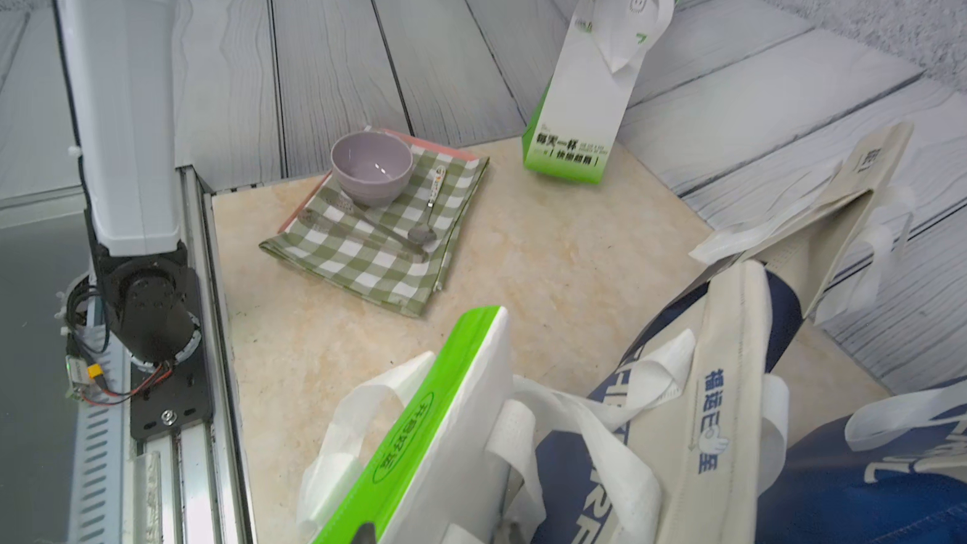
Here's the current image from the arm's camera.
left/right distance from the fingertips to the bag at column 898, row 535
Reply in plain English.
In the left-right direction, the bag at column 898, row 535 is displaced from the claw by 11.5 inches right.
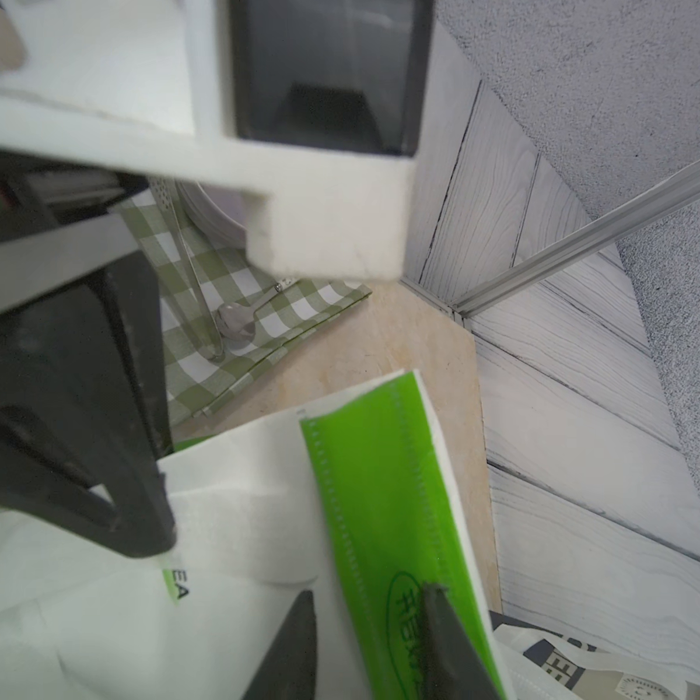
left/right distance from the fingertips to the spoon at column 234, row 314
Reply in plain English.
In the left-right direction, the spoon at column 234, row 314 is displaced from the claw by 5.0 inches left.
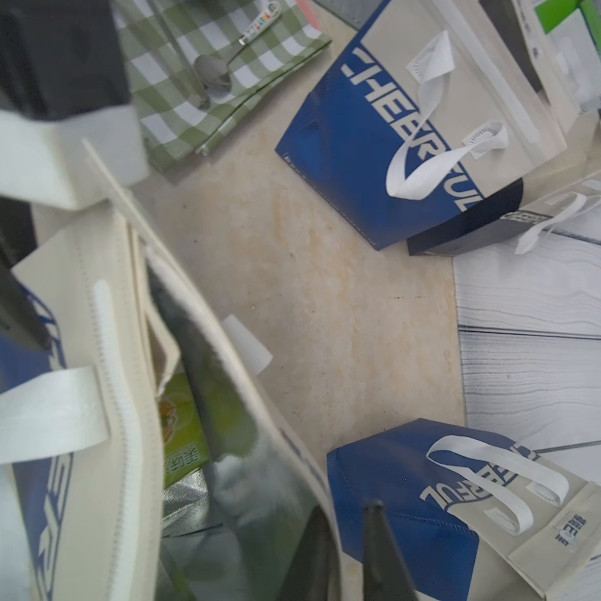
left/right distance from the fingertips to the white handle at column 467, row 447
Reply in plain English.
In the left-right direction, the white handle at column 467, row 447 is displaced from the claw by 5.2 inches right.
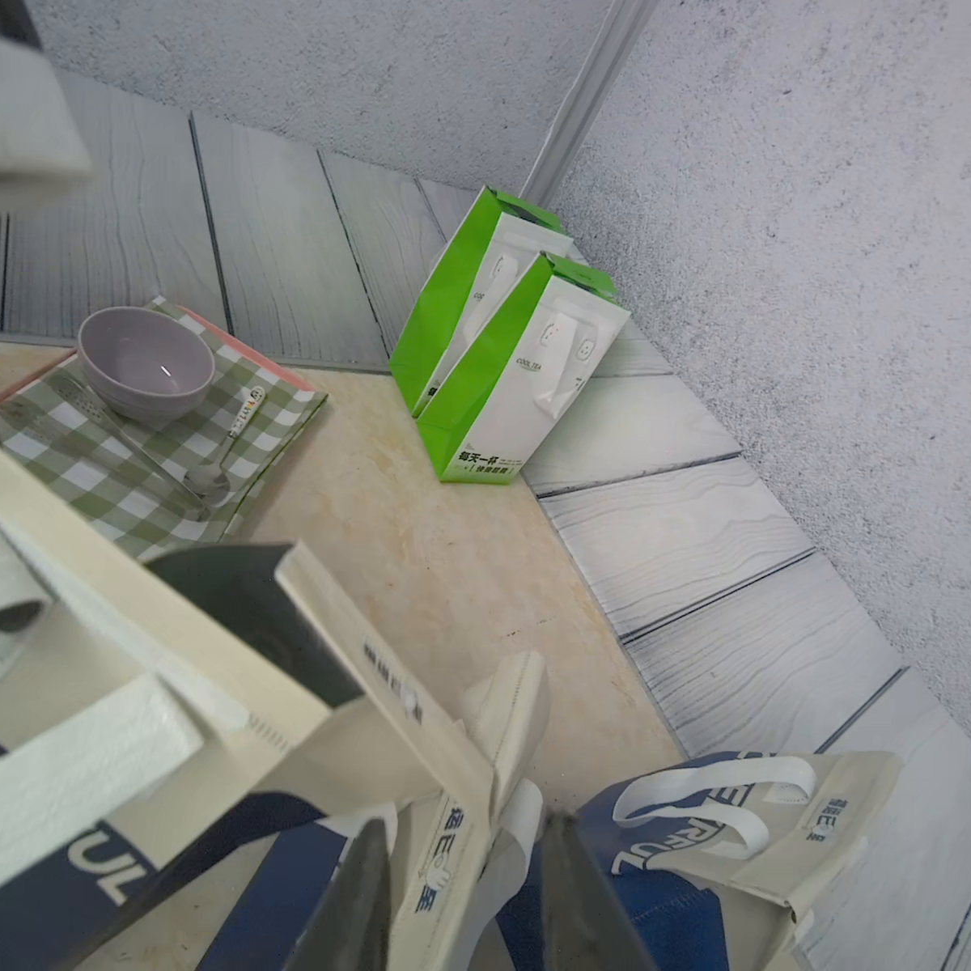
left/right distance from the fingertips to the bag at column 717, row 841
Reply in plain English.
In the left-right direction, the bag at column 717, row 841 is displaced from the claw by 5.9 inches right.
